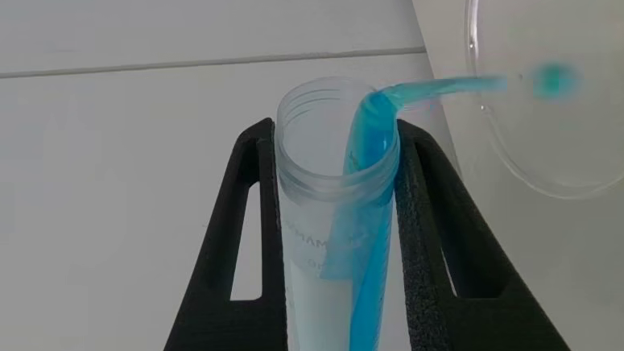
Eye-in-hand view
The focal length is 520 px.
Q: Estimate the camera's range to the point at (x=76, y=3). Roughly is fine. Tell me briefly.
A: 42 cm, roughly.
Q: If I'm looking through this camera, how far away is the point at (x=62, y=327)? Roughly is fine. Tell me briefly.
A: 34 cm or so.
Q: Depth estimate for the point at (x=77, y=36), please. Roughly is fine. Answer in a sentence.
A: The point at (x=77, y=36) sits about 41 cm away.
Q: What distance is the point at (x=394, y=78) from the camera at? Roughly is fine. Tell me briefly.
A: About 44 cm from the camera.
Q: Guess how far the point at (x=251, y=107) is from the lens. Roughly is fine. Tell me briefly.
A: Somewhere near 41 cm.
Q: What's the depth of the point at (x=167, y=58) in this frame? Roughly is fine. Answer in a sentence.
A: Its depth is about 42 cm.
